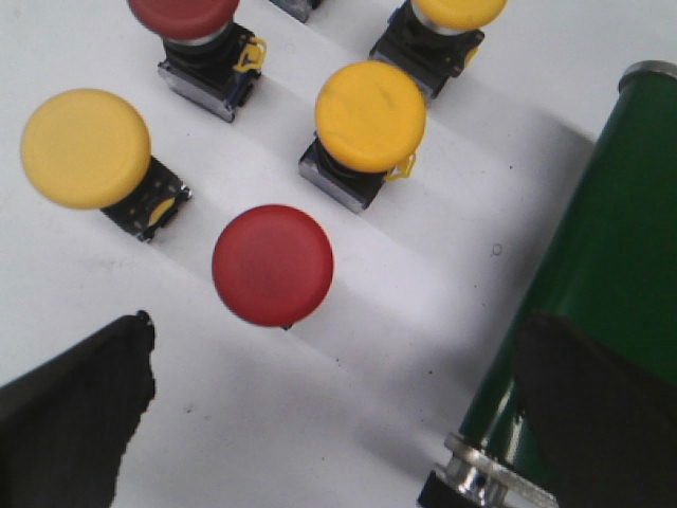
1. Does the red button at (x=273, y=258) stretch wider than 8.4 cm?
No.
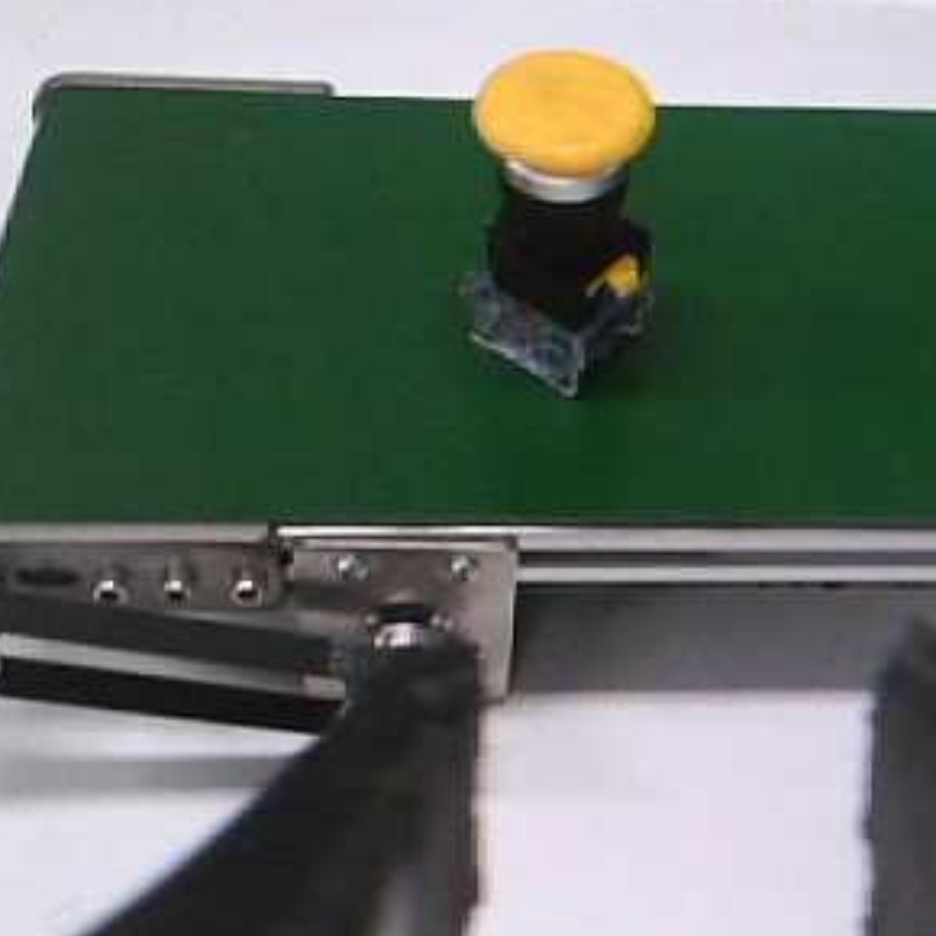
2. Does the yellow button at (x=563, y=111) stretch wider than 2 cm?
Yes.
